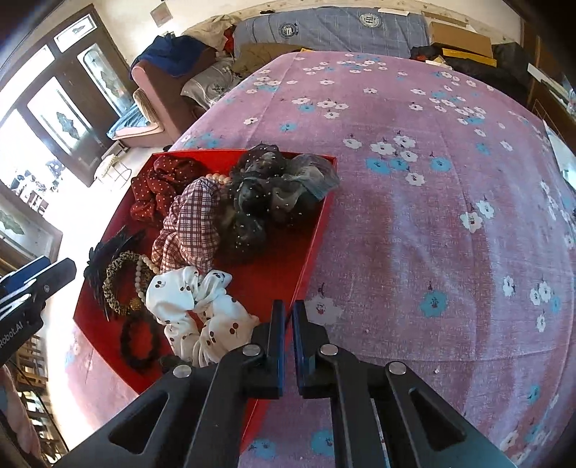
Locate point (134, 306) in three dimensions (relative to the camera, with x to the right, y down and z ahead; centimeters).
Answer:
(-14.6, 5.6, 17.5)

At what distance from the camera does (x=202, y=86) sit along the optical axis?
44.52 inches

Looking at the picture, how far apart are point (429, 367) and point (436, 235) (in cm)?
10.8

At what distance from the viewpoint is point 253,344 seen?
8.2 centimetres

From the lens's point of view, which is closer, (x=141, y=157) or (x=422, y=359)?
(x=422, y=359)

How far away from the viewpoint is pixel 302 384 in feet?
0.216

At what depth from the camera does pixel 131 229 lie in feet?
0.726

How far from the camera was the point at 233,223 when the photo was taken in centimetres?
14.7

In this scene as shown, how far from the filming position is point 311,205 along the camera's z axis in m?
0.141

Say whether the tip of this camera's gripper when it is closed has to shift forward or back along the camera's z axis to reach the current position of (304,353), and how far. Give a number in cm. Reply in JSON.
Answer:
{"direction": "back", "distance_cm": 5.0}

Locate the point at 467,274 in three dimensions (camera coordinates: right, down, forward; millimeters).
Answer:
(152, 21, 136)

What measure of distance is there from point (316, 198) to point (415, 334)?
120 millimetres

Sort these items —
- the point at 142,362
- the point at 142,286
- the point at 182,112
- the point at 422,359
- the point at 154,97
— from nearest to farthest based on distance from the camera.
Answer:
the point at 422,359
the point at 142,362
the point at 142,286
the point at 154,97
the point at 182,112

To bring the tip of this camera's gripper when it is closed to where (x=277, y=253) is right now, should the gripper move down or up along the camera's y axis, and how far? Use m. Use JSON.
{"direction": "up", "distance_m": 0.033}

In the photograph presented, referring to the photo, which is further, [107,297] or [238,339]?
[107,297]

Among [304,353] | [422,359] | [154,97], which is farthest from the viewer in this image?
[154,97]

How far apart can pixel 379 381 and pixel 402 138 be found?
0.833 ft

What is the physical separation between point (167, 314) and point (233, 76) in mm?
1691

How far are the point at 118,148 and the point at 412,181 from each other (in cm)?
320.4

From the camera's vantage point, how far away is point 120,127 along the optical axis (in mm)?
1702

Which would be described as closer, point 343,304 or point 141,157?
point 343,304

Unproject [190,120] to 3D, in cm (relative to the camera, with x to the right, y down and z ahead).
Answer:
(-74.8, -101.8, 143.5)

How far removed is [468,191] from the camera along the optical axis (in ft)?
0.540

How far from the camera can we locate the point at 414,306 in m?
0.139

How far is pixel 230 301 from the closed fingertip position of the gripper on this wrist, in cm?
4.1

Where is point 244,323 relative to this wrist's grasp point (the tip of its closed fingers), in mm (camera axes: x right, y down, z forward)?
(-27, 12, 7)
